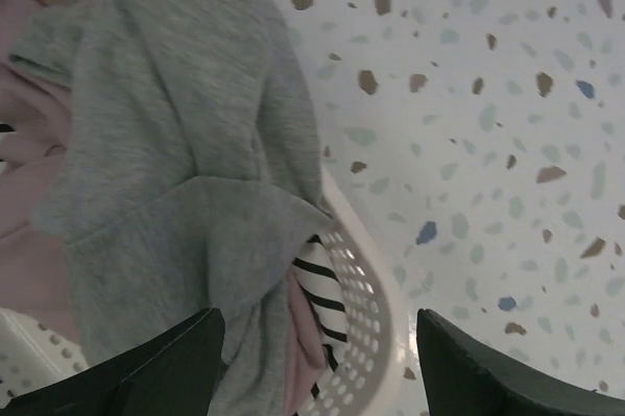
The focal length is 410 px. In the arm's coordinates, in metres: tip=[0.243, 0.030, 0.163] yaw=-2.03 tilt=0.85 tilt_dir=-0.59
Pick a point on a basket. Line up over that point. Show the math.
Basket: at (38, 359)
Where the gripper would land: (300, 293)
Error right in the picture ≈ -0.168 m
Error up in the picture ≈ -0.044 m
Picture right, in the arm's axes = (cos(yaw), sin(yaw)) = (cos(-2.03), sin(-2.03)) = (-0.443, -0.896)
Picture up, in the arm's axes = (-sin(yaw), cos(yaw)) = (0.896, -0.443)
Move = error right * picture right + error up * picture up = -0.168 * (-0.443, -0.896) + (-0.044) * (0.896, -0.443) = (0.035, 0.170) m
New position = tip + move = (0.243, 0.030) + (0.035, 0.170) = (0.278, 0.200) m
Distance to move = sqrt(0.035^2 + 0.170^2) = 0.174 m
Lined up already (within 0.02 m)? 0.174 >= 0.02, so no
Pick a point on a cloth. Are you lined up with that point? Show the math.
Cloth: at (182, 208)
Where the gripper would land: (300, 293)
Error right in the picture ≈ -0.060 m
Error up in the picture ≈ 0.046 m
Picture right, in the arm's axes = (cos(yaw), sin(yaw)) = (cos(-2.03), sin(-2.03)) = (-0.443, -0.896)
Picture up, in the arm's axes = (-sin(yaw), cos(yaw)) = (0.896, -0.443)
Move = error right * picture right + error up * picture up = -0.060 * (-0.443, -0.896) + 0.046 * (0.896, -0.443) = (0.068, 0.033) m
New position = tip + move = (0.243, 0.030) + (0.068, 0.033) = (0.311, 0.063) m
Distance to move = sqrt(0.068^2 + 0.033^2) = 0.076 m
Lined up (within 0.02 m)? 0.076 >= 0.02, so no
